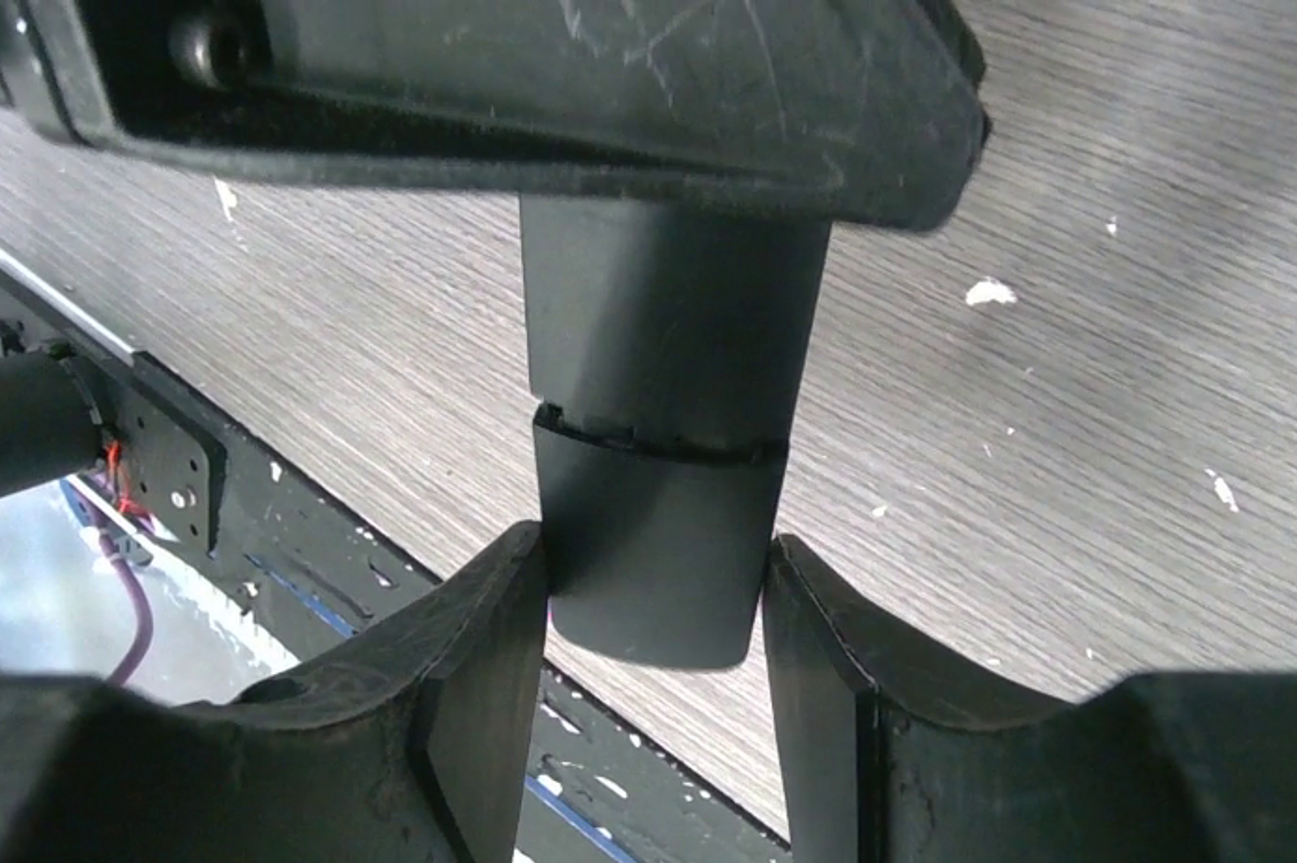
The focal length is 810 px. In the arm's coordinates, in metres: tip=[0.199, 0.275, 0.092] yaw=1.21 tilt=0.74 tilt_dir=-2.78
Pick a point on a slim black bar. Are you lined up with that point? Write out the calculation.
Slim black bar: at (669, 288)
Spot straight below the gripper: (655, 542)
Error right in the picture ~ 0.021 m
Error up in the picture ~ 0.053 m
Picture right, in the arm's axes = (cos(yaw), sin(yaw)) = (cos(1.21), sin(1.21)) = (0.353, 0.936)
Picture up, in the arm's axes = (-sin(yaw), cos(yaw)) = (-0.936, 0.353)
Move = error right * picture right + error up * picture up = 0.021 * (0.353, 0.936) + 0.053 * (-0.936, 0.353) = (-0.042, 0.038) m
New position = tip + move = (0.199, 0.275) + (-0.042, 0.038) = (0.157, 0.313) m
Length of the move = sqrt((-0.042)**2 + 0.038**2) = 0.057 m
Lined up (within 0.02 m)? 0.057 >= 0.02, so no
